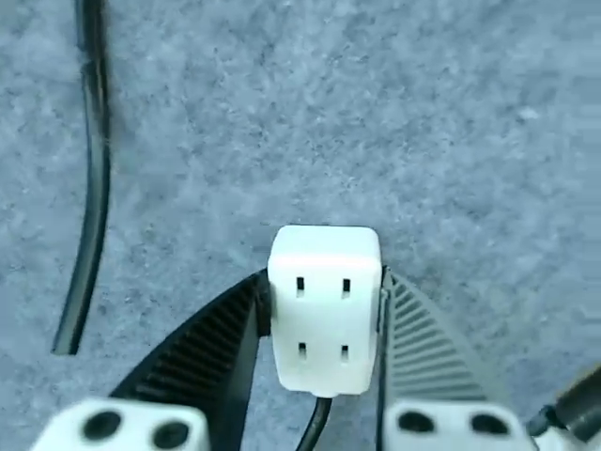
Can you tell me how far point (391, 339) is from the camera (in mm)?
97

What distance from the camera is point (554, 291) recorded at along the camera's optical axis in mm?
139

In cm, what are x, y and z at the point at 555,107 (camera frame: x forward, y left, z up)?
(11.1, -6.6, 3.1)

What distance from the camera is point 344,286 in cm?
11.5

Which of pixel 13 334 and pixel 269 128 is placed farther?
pixel 13 334

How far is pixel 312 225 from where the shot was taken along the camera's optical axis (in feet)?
0.41

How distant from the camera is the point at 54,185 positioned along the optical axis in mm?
116

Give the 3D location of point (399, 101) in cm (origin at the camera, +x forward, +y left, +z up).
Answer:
(10.9, -2.5, 3.2)

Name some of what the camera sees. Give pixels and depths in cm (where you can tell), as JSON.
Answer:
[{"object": "white outlet socket", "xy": [324, 310], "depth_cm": 11.8}, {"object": "black cord", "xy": [89, 188]}]

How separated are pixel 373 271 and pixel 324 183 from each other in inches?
1.09

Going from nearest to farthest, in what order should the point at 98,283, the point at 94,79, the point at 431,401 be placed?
1. the point at 431,401
2. the point at 94,79
3. the point at 98,283

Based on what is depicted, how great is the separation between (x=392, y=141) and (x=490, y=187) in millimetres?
32

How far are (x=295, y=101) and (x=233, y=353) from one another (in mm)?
63

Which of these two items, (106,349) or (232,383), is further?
(106,349)

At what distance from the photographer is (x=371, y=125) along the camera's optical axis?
11.1 cm

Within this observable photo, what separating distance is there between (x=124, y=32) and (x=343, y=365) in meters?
0.11

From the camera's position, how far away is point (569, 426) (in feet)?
0.51

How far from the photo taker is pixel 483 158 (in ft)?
0.38
